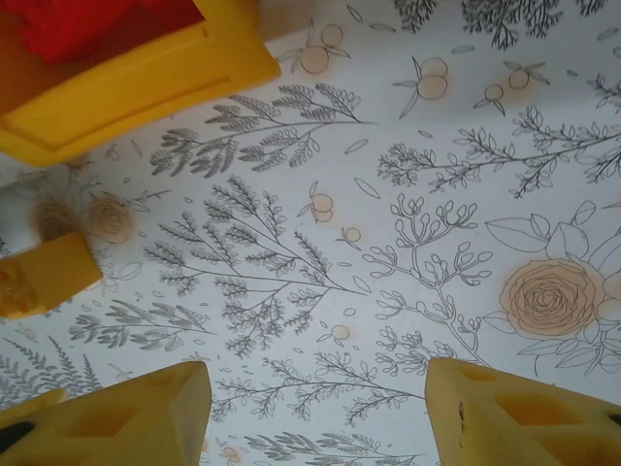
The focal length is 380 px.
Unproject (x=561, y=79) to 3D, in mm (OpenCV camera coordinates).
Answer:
(89, -55, 135)

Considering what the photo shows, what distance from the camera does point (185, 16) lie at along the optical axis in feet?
0.463

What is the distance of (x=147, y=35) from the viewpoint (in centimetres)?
15.1

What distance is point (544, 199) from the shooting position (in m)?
0.150

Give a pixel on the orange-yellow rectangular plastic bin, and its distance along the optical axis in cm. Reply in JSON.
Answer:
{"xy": [147, 82], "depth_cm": 13.0}

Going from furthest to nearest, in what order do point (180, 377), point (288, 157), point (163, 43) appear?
1. point (288, 157)
2. point (163, 43)
3. point (180, 377)

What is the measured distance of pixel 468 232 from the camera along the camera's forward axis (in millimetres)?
162

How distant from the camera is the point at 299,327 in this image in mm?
202

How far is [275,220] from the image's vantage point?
0.600 feet

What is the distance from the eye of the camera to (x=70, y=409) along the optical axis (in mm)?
68

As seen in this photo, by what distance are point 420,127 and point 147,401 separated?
0.133 m

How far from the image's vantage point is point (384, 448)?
217 mm

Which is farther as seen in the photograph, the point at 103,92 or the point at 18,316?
the point at 18,316

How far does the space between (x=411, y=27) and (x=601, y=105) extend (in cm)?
7.4

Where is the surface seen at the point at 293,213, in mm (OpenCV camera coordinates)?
(-9, -9, 179)

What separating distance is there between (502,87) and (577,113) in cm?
2.8

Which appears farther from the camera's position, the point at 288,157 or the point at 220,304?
the point at 220,304

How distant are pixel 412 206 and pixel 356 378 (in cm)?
10.0
